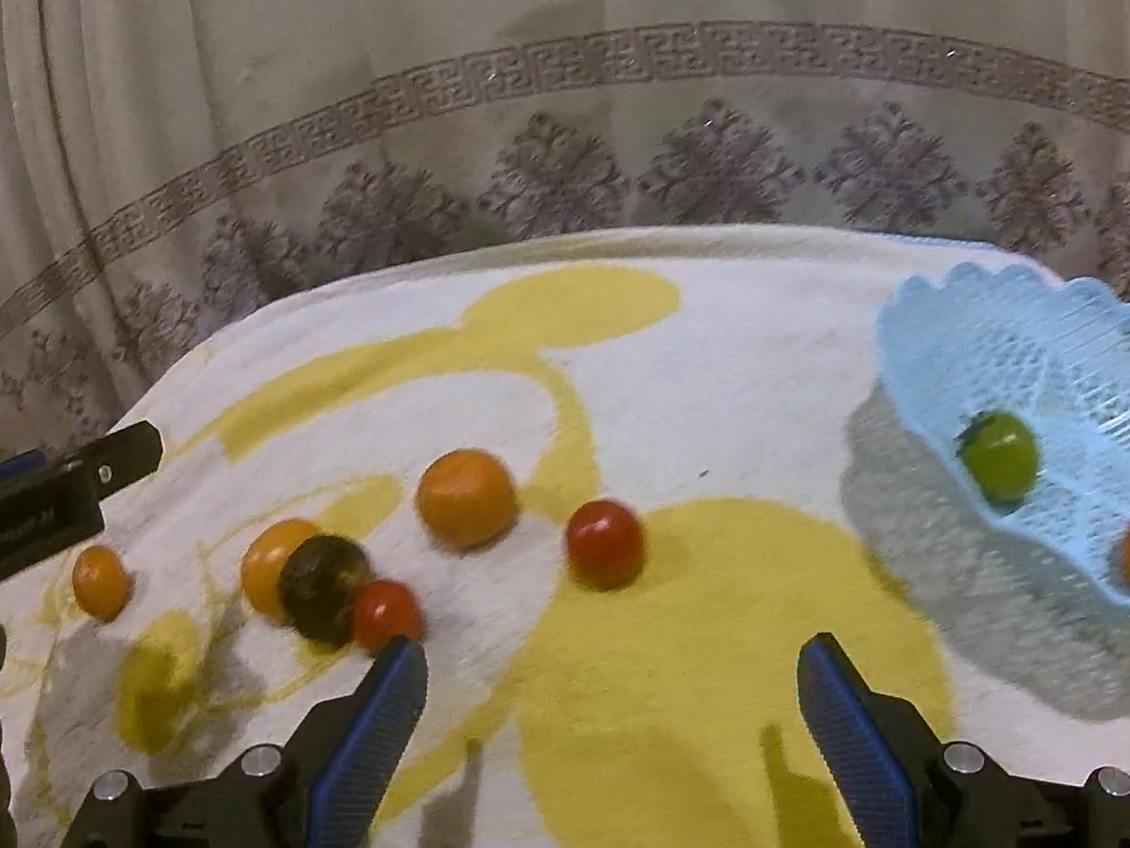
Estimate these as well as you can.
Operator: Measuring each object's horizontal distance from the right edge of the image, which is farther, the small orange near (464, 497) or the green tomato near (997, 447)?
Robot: the small orange
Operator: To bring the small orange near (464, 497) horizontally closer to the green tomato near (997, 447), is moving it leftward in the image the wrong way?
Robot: yes
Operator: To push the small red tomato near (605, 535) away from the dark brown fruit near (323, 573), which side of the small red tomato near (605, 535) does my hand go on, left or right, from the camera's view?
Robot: left
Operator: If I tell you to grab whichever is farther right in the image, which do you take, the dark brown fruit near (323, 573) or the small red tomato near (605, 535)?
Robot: the small red tomato
